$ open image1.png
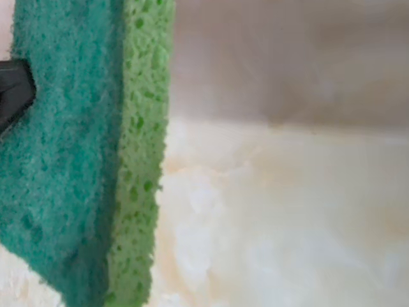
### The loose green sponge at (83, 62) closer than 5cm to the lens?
Nope.

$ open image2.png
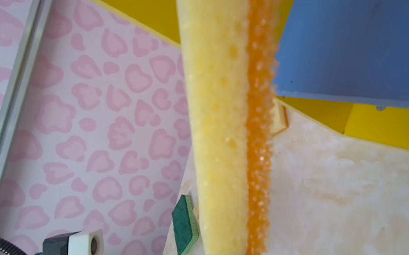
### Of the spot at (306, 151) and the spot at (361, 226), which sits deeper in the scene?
The spot at (306, 151).

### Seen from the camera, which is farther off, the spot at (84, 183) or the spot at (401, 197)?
The spot at (84, 183).

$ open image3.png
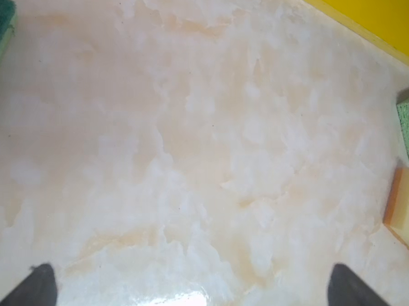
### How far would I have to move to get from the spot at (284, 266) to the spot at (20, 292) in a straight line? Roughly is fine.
23cm.

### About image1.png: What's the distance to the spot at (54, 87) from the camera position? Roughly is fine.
12cm.

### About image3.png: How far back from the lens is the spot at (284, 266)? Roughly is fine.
28cm.

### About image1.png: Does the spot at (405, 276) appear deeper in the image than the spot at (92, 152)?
Yep.

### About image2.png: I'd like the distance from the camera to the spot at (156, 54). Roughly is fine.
70cm.

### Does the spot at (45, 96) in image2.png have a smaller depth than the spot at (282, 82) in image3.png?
Nope.

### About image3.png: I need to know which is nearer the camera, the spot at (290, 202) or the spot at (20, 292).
The spot at (20, 292).

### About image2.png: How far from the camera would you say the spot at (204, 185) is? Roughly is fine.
7cm.

